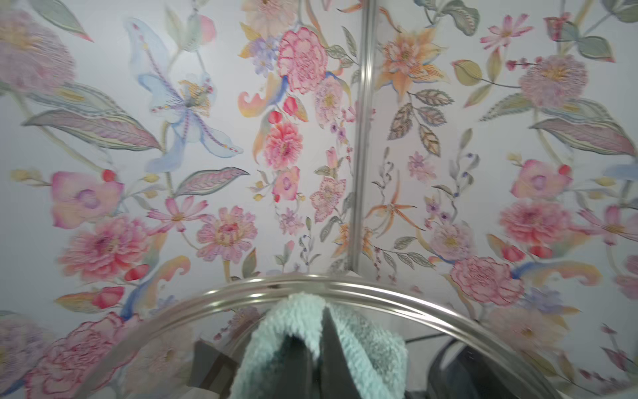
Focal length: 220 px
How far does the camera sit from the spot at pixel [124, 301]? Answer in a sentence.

Measured from the camera, the spot at pixel [124, 301] is 16.6 in away.

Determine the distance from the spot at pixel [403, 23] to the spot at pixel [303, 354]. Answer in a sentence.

The distance separating the spot at pixel [403, 23] and the spot at pixel [303, 354] is roughly 32.0 in.

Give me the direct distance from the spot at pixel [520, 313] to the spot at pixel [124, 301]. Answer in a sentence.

In the real scene, the spot at pixel [520, 313] and the spot at pixel [124, 301] are separated by 35.5 in, point to point.

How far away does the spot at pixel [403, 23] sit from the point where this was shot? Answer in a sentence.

Along the camera's viewing axis, the spot at pixel [403, 23] is 25.5 in out.

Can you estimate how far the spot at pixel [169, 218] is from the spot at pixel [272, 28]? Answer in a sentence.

Taking depth into account, the spot at pixel [272, 28] and the spot at pixel [169, 218] are 17.7 in apart.

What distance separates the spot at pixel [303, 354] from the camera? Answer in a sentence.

Seen from the camera, the spot at pixel [303, 354] lies at a depth of 2.7 in.

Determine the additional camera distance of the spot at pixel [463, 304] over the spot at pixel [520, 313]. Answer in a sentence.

Seen from the camera, the spot at pixel [463, 304] lies further off than the spot at pixel [520, 313] by about 3.8 in.

